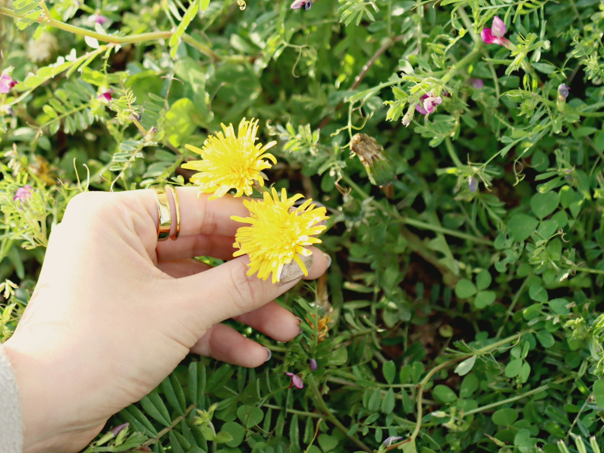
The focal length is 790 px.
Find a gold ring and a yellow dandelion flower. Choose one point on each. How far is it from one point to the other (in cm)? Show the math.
Gold ring: pixel (163, 213), depth ≈ 30.3 cm
Yellow dandelion flower: pixel (231, 160), depth ≈ 29.0 cm
Difference in the image plane ≈ 3.3 cm
Depth difference = 30.3 - 29.0 = 1.3 cm
Distance = √(difference in the image plane² + depth difference²) = √(3.3² + 1.3²) = 3.5 cm
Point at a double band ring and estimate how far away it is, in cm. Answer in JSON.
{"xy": [166, 214], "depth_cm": 30.3}
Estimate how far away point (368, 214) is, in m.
0.338
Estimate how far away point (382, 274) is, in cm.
34.4
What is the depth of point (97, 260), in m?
0.280
